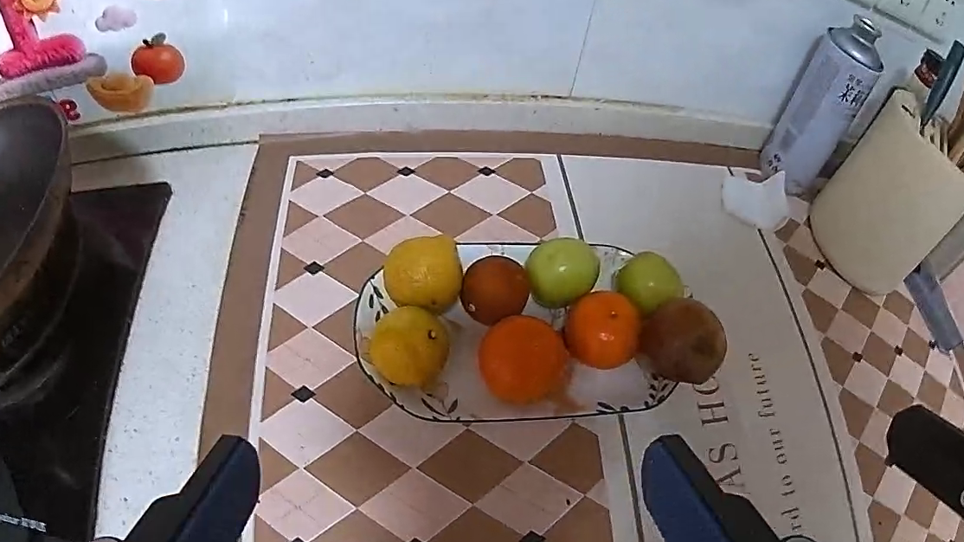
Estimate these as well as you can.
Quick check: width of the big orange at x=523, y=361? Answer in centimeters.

6 centimeters

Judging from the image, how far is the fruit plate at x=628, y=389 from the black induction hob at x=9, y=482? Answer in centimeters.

55 centimeters

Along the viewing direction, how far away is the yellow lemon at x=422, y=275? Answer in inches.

16 inches

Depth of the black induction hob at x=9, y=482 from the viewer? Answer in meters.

0.33 meters

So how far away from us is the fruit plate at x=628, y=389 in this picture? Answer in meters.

0.41 meters

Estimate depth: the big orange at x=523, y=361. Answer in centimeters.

37 centimeters

